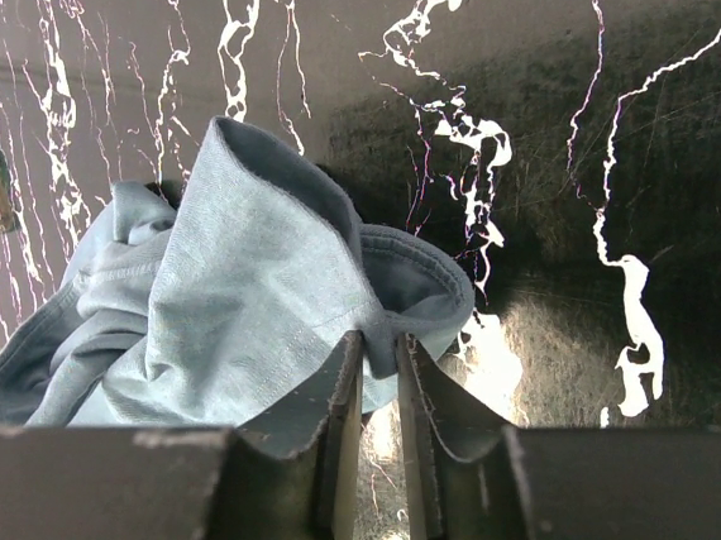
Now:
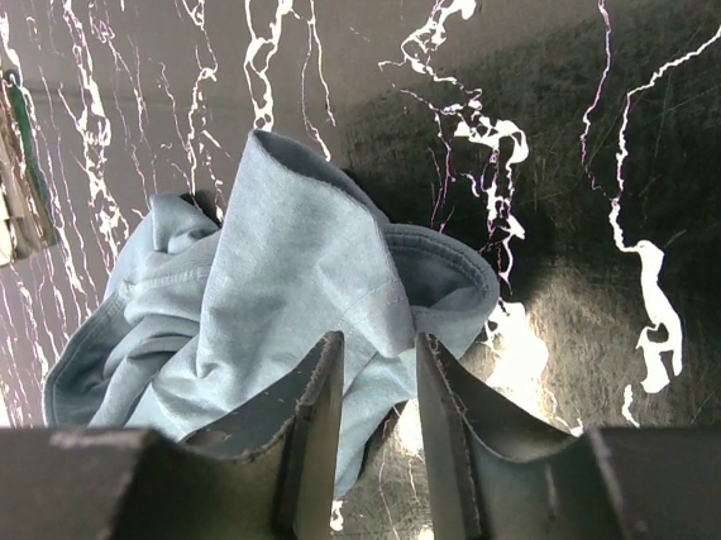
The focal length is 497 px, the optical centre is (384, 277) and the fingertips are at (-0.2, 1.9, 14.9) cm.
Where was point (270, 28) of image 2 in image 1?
[246, 11]
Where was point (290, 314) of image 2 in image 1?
[249, 316]
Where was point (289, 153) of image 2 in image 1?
[253, 144]
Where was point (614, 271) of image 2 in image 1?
[595, 285]
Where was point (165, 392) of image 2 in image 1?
[115, 393]
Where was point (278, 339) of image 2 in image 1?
[237, 342]
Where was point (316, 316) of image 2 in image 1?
[279, 319]
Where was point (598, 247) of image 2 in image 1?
[581, 259]
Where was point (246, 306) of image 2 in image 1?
[197, 305]
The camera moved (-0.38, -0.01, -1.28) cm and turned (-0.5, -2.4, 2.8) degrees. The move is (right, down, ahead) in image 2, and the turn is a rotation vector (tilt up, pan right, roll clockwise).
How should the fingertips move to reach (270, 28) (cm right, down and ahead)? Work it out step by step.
Match in image 1: (246, 11)
Lens distortion: small
Corrected for the turn = (246, 11) rotated by (0.5, 2.4, -2.8) degrees = (255, 15)
Parallax in x = 255 - 270 = -15 px
Pixels from centre = 255 - 384 = -129 px
Depth = (focal length * move right - pixels from centre * move ahead) / parallax = (497 * (-0.38) - (-129) * (-1.28)) / (-15) = (-188.86 - 165.12) / (-15) = -353.98 / (-15) = 23.6 cm
Right of the camera = (x - centre x) * depth / focal length = (270 - 384) * 23.6 / 497 = -5.4 cm
Down from the camera = (y - centre y) * depth / focal length = (28 - 277) * 23.6 / 497 = -11.8 cm
Offset = (right, down, depth) - fingertips = (-5.4, -11.8, 23.6) - (-0.2, 1.9, 14.9) = (-5.2, -13.7, 8.7) cm
Between the fingers? no
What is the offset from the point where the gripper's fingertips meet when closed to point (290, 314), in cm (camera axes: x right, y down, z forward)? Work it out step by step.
Match in image 1: (249, 316)
Lens distortion: small
Corrected for the turn = (249, 316) rotated by (0.5, 2.4, -2.8) degrees = (273, 317)
Parallax in x = 273 - 290 = -17 px
Pixels from centre = 273 - 384 = -111 px
Depth = (focal length * move right - pixels from centre * move ahead) / parallax = (497 * (-0.38) - (-111) * (-1.28)) / (-17) = (-188.86 - 142.08) / (-17) = -330.94 / (-17) = 19.5 cm
Right of the camera = (x - centre x) * depth / focal length = (290 - 384) * 19.5 / 497 = -3.7 cm
Down from the camera = (y - centre y) * depth / focal length = (314 - 277) * 19.5 / 497 = 1.5 cm
Offset = (right, down, depth) - fingertips = (-3.7, 1.5, 19.5) - (-0.2, 1.9, 14.9) = (-3.5, -0.4, 4.6) cm
Between the fingers? no
